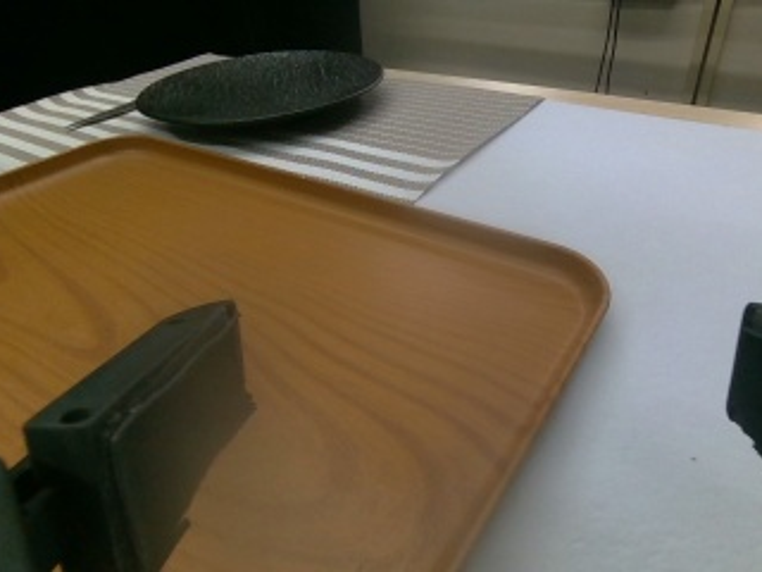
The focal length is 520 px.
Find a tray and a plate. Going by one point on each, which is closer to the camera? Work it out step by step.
Tray: at (422, 315), depth ≈ 22.0 cm
Plate: at (260, 89), depth ≈ 47.4 cm
Comparison: 22.0 < 47.4
Closer to the camera: tray
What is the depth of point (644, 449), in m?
0.171
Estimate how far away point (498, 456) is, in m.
0.166
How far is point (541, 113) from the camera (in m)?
0.411
